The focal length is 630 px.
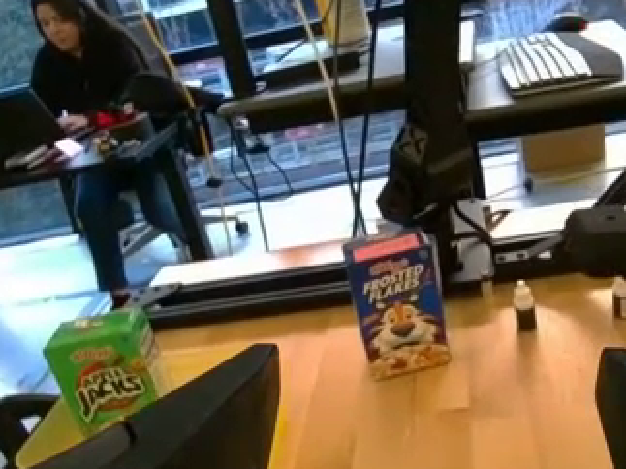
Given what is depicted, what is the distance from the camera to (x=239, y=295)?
2.493 ft

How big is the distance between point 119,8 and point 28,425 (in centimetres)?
313.2

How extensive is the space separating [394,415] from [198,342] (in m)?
0.278

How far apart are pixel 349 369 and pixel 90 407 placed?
22.7 cm

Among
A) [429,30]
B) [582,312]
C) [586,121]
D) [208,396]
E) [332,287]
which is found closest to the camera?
[208,396]

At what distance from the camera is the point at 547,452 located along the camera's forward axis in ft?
1.426

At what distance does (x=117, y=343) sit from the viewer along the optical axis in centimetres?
51.2

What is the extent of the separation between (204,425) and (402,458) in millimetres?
429

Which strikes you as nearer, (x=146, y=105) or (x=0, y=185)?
(x=0, y=185)

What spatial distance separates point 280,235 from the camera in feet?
9.356

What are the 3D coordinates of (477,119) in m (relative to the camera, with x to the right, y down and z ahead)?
(0.278, -0.193, 1.040)

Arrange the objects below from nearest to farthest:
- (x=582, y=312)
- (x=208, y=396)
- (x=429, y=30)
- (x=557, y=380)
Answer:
(x=208, y=396), (x=557, y=380), (x=429, y=30), (x=582, y=312)

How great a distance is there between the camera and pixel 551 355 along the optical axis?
53.0cm

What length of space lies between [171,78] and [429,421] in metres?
2.057

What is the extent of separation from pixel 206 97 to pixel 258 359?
8.070ft

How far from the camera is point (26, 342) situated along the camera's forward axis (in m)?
2.888

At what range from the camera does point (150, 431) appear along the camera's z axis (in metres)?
0.073

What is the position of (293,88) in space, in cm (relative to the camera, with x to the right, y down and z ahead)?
(-3.1, -26.2, 115.3)

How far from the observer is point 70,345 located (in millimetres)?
514

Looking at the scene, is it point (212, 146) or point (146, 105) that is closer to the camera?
point (146, 105)

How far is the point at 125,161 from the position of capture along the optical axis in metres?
1.954

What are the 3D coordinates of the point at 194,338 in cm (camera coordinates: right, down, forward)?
(-13.2, 11.8, 72.3)

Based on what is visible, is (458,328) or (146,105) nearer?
(458,328)
